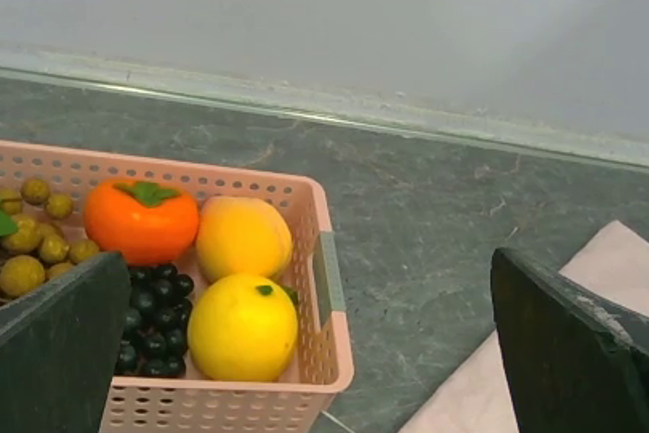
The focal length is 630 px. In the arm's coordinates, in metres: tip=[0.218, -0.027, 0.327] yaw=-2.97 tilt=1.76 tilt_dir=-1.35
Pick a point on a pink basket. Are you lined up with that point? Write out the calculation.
Pink basket: pixel (189, 406)
Going straight down, the gripper lands: below the image
Gap right in the image ≈ -0.015 m
Gap up in the image ≈ 0.116 m
Image right, in the arm's axes = (cos(yaw), sin(yaw)) = (cos(-2.97), sin(-2.97)) = (-0.985, -0.171)
Image up, in the arm's axes = (-sin(yaw), cos(yaw)) = (0.171, -0.985)
Move = gap right * image right + gap up * image up = -0.015 * (-0.985, -0.171) + 0.116 * (0.171, -0.985) = (0.035, -0.112) m
Target = tip + move = (0.218, -0.027) + (0.035, -0.112) = (0.253, -0.139) m
Length of the move = sqrt(0.035^2 + (-0.112)^2) = 0.117 m
Lined up (within 0.02 m)? 0.117 >= 0.02, so no
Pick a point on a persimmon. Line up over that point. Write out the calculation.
Persimmon: pixel (143, 222)
Going straight down, the gripper lands: below the image
Gap right in the image ≈ -0.072 m
Gap up in the image ≈ 0.240 m
Image right, in the arm's axes = (cos(yaw), sin(yaw)) = (cos(-2.97), sin(-2.97)) = (-0.985, -0.171)
Image up, in the arm's axes = (-sin(yaw), cos(yaw)) = (0.171, -0.985)
Move = gap right * image right + gap up * image up = -0.072 * (-0.985, -0.171) + 0.240 * (0.171, -0.985) = (0.112, -0.224) m
Target = tip + move = (0.218, -0.027) + (0.112, -0.224) = (0.330, -0.251) m
Length of the move = sqrt(0.112^2 + (-0.224)^2) = 0.250 m
Already lined up (within 0.02 m)? 0.250 >= 0.02, so no
